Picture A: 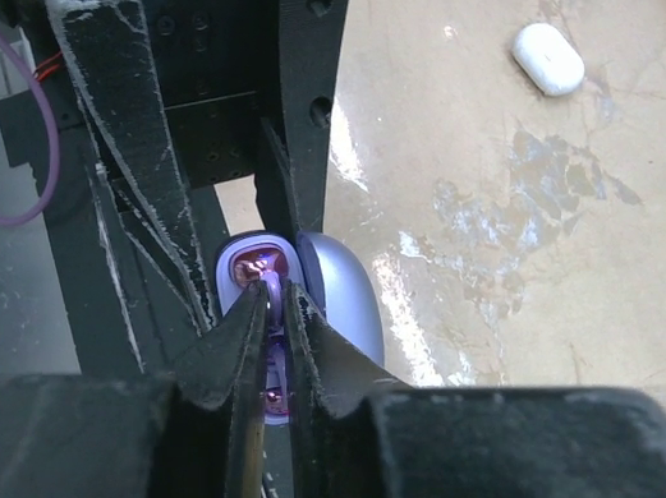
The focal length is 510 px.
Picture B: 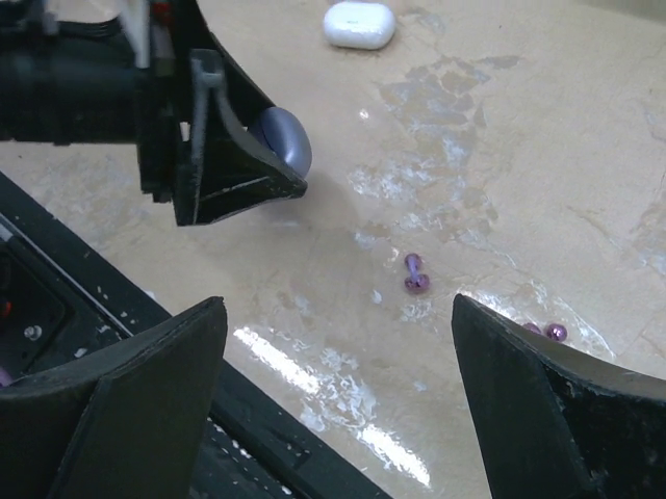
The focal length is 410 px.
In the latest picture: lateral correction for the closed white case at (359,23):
right
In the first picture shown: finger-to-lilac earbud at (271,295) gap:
0.002m
